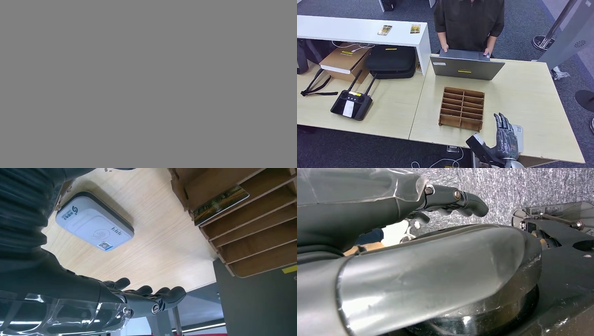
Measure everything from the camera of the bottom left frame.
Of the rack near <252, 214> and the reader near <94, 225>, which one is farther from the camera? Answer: The reader
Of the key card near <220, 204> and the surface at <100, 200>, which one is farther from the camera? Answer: The surface at <100, 200>
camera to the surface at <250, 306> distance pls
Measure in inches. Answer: 11.6in
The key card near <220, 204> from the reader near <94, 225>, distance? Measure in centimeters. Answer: 20.1cm
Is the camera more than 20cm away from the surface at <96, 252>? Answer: Yep
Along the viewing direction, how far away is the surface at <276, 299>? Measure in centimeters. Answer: 27.1cm
